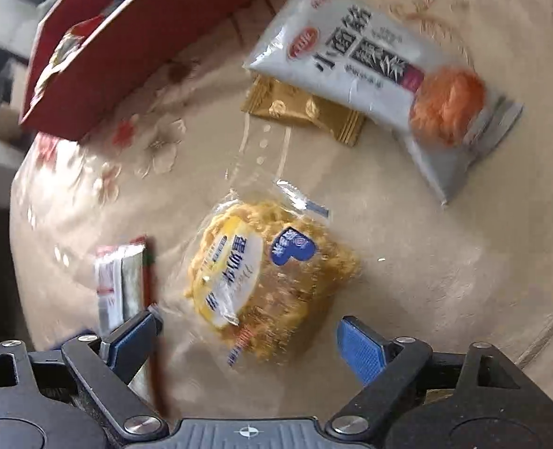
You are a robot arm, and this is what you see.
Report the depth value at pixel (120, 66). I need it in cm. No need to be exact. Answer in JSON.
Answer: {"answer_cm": 25}
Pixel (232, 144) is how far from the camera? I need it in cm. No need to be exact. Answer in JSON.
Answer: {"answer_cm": 22}
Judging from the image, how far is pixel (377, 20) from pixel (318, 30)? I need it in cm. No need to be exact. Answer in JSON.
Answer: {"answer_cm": 3}
